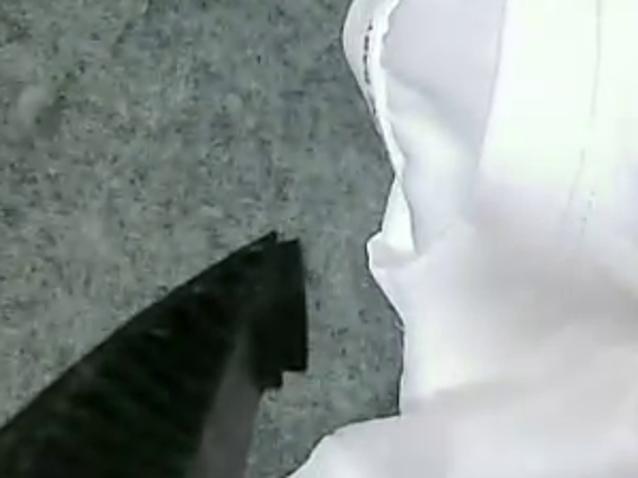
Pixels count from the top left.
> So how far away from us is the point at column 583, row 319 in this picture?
166 millimetres from the camera.
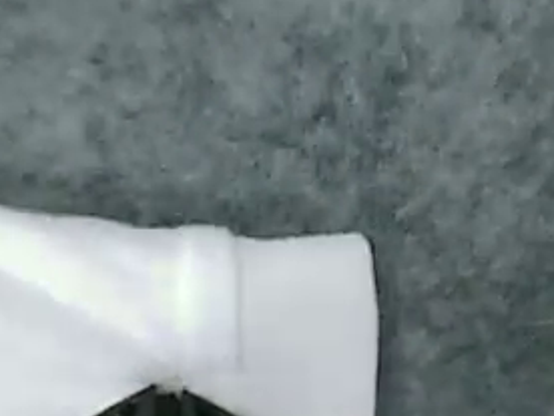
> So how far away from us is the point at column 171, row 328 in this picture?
122 millimetres from the camera.
